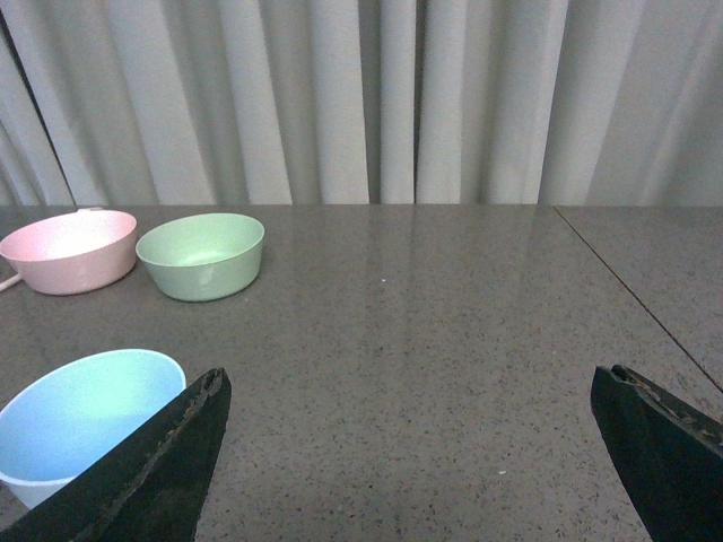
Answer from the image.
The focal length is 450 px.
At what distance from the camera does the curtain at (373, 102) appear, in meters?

0.576 m.

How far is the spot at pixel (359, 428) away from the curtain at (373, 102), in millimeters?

435 mm.

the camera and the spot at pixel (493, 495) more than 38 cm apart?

No.

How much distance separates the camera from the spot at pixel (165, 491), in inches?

2.9 in.

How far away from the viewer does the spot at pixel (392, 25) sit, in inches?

19.9 in.

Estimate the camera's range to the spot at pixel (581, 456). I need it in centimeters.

26.0 cm.

